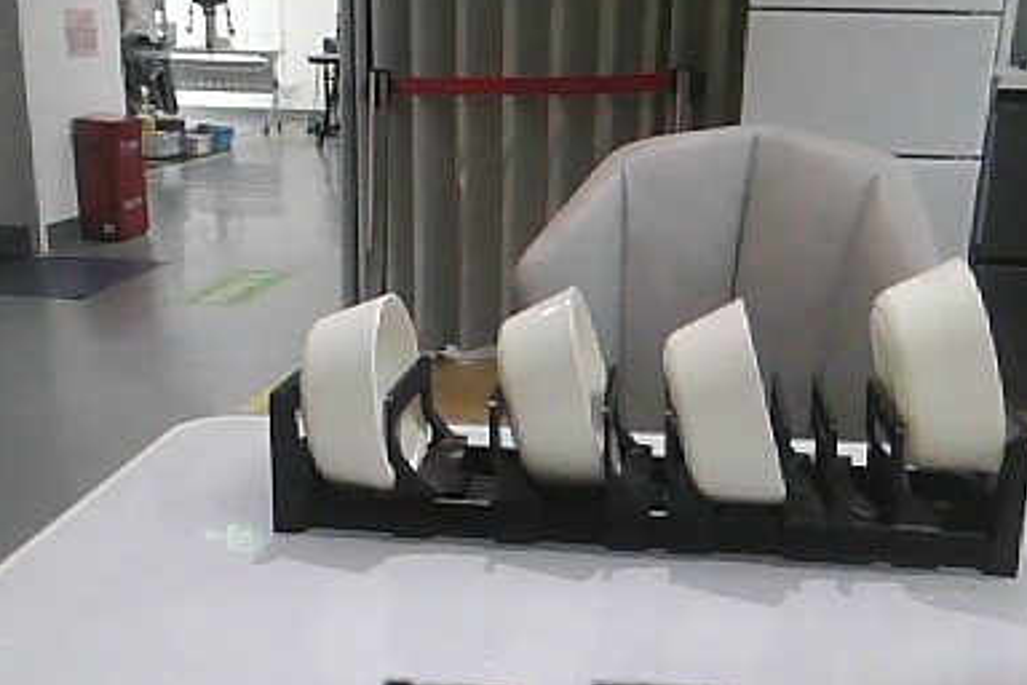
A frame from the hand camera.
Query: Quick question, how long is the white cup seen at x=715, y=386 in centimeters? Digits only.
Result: 10
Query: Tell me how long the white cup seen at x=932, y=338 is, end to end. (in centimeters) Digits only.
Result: 11
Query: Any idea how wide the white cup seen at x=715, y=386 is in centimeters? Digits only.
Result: 5
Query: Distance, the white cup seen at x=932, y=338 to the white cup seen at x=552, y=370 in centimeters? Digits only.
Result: 20
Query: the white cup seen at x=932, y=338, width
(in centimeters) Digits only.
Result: 6
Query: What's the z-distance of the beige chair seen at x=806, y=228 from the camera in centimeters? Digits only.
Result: 153
